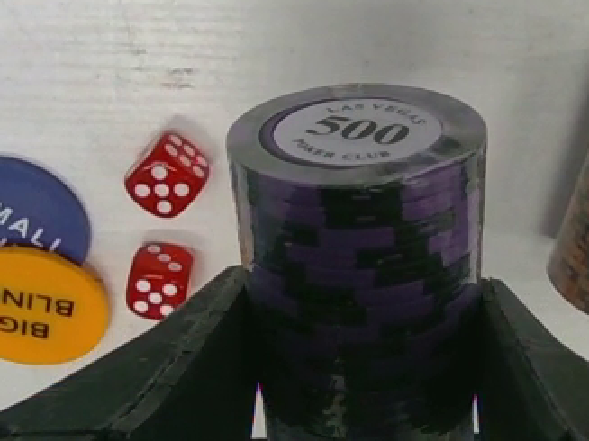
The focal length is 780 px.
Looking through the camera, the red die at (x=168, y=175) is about 22 centimeters away.
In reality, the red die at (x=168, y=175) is 2 centimeters wide.
